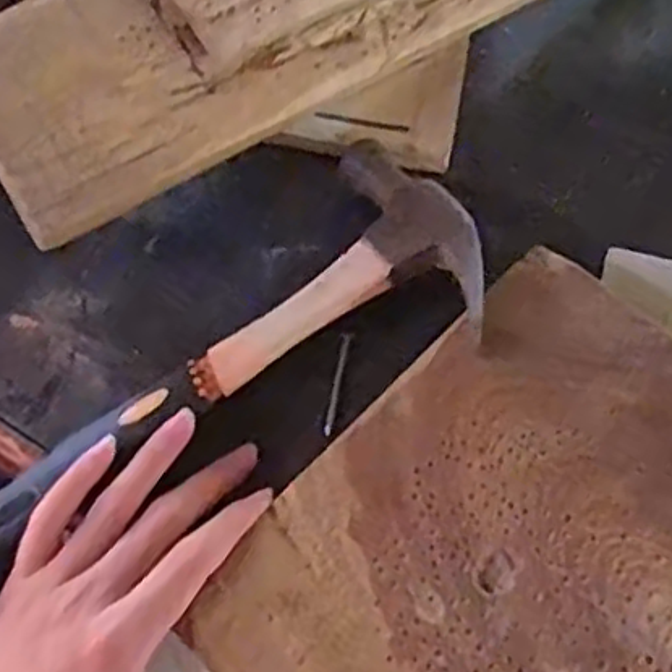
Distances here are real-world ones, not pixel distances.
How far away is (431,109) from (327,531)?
0.247 meters

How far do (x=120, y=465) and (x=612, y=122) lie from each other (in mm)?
343

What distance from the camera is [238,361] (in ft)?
1.431

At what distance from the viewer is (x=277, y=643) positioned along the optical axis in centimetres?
38.7

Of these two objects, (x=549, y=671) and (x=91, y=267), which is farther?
(x=91, y=267)

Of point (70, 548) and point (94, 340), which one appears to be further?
point (94, 340)

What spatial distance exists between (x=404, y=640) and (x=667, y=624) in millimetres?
110

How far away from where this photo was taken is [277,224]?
1.587 ft

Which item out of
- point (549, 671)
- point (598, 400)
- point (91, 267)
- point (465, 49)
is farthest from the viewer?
point (465, 49)

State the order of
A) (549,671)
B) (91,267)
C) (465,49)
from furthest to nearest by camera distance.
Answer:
(465,49) → (91,267) → (549,671)

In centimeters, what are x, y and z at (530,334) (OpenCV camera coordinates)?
(9.4, -0.1, 44.6)

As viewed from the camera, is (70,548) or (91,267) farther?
(91,267)

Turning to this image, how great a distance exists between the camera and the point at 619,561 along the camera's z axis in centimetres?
40.2

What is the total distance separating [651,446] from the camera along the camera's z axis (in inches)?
16.74

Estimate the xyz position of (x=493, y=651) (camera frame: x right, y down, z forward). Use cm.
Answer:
(6.5, 13.0, 38.7)

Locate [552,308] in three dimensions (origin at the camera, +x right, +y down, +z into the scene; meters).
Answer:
(0.106, -0.014, 0.453)

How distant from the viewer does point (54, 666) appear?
0.368 m

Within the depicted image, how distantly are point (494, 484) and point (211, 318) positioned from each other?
0.537 ft

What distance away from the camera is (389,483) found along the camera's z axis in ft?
1.371

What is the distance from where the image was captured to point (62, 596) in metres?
0.383

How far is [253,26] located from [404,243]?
12.9 cm

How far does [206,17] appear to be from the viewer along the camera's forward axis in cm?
43.1

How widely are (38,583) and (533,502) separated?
0.217 m
